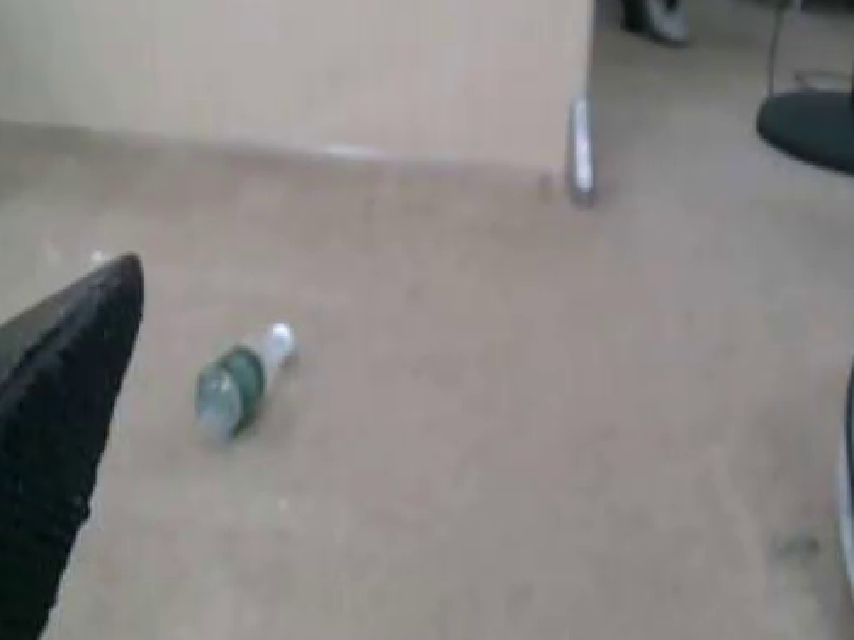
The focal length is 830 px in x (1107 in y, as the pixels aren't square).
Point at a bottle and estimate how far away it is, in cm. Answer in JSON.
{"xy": [235, 386], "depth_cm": 91.6}
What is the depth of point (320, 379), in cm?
102.1
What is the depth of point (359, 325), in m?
1.13
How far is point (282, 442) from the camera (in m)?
0.92
